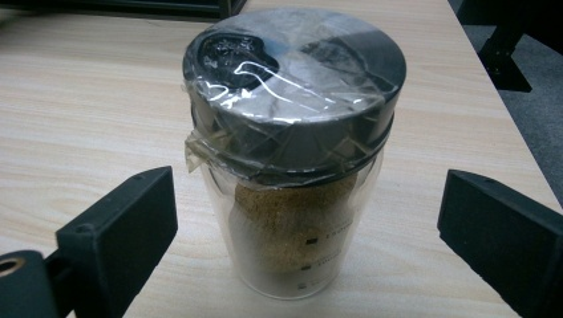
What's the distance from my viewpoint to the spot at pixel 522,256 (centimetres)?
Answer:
About 6.8 cm.
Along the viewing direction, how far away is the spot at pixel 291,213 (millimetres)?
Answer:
It's 83 mm away.
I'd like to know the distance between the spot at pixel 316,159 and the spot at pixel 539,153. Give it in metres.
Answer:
Estimated: 1.384 m.
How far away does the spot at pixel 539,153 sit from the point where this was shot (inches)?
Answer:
It's 42.0 in away.
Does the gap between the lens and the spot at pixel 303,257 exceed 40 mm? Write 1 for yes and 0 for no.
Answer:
1
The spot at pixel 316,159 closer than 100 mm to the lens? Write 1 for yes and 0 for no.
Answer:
1
